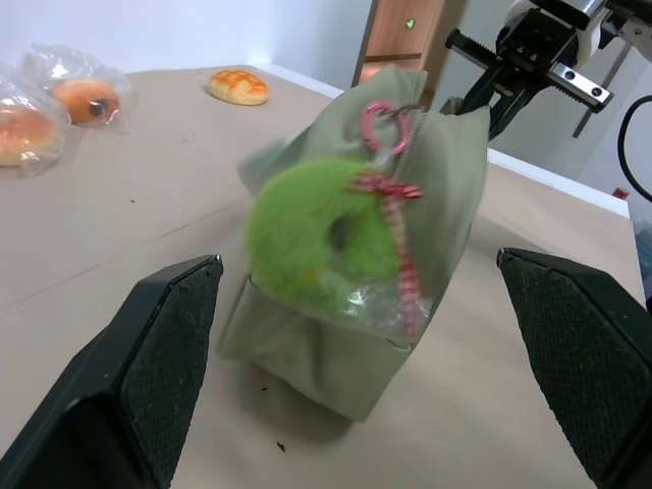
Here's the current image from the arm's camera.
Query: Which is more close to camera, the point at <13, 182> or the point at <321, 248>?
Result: the point at <321, 248>
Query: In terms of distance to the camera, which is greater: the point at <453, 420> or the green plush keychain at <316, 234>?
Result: the point at <453, 420>
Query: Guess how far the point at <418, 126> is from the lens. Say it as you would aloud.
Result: sixteen centimetres
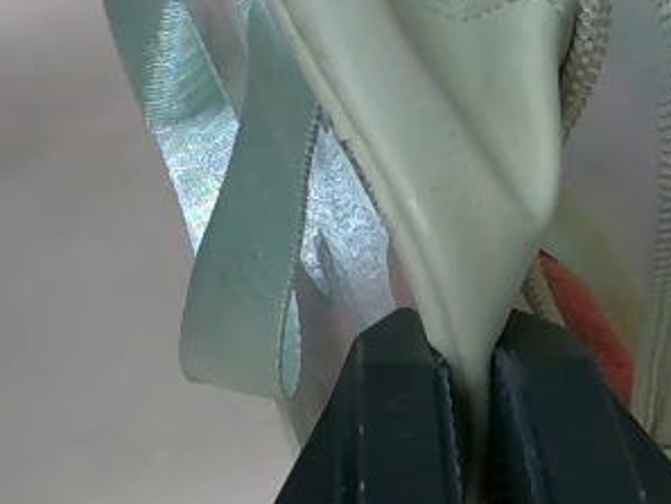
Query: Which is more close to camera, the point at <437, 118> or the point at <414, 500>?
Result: the point at <414, 500>
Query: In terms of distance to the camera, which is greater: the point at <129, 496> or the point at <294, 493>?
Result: the point at <129, 496>
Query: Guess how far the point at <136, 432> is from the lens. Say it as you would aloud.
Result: twenty-four centimetres
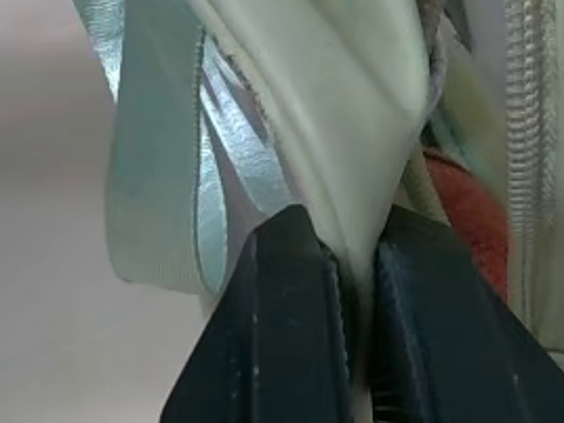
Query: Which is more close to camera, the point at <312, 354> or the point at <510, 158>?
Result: the point at <312, 354>
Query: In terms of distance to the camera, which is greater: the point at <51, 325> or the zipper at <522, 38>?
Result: the point at <51, 325>
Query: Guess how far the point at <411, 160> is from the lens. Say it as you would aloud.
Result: ten centimetres
